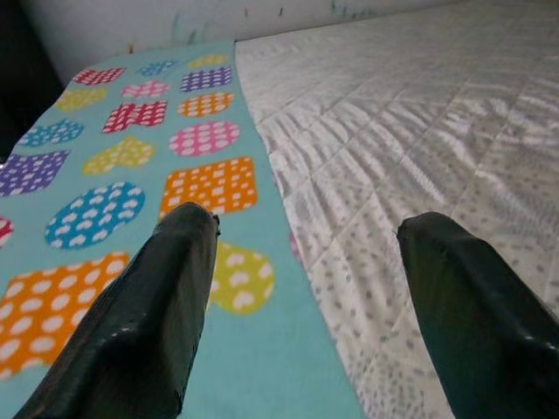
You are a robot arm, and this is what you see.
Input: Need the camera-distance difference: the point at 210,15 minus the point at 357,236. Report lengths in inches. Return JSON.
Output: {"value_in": 30.8}
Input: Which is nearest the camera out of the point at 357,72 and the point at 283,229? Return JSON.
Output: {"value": "point at 283,229"}
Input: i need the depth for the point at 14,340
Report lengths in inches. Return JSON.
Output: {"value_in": 13.1}
